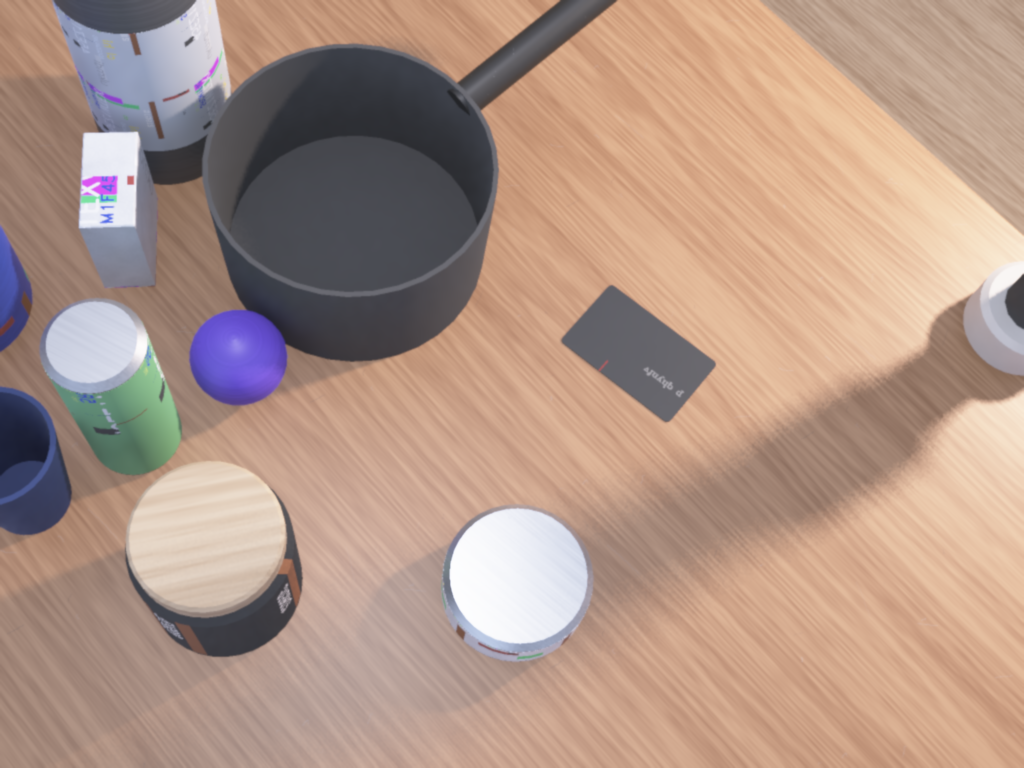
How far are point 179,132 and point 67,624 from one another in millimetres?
299

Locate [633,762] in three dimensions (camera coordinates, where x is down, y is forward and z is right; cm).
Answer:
(21.2, 74.5, 6.8)

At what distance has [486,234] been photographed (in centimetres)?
78.8

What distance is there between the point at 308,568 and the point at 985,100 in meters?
1.414

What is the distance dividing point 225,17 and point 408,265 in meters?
0.229

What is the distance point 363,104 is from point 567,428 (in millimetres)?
245

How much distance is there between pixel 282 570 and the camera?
0.684m

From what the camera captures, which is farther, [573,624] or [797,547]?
[797,547]

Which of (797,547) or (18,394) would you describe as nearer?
(18,394)

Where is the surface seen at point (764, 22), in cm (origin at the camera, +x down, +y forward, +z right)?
(-25.9, 95.4, 18.1)

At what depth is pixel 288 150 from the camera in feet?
2.860

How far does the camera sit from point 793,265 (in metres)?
0.878

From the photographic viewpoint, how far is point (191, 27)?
0.742m

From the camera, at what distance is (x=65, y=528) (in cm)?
76.9

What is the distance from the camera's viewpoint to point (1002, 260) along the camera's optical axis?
0.893 metres

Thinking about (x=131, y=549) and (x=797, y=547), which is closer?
(x=131, y=549)

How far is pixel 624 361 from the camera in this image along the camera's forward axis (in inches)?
33.05

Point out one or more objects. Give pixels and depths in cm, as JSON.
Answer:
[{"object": "jar", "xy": [214, 558], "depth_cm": 66.6}, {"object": "can", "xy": [516, 582], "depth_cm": 74.3}]
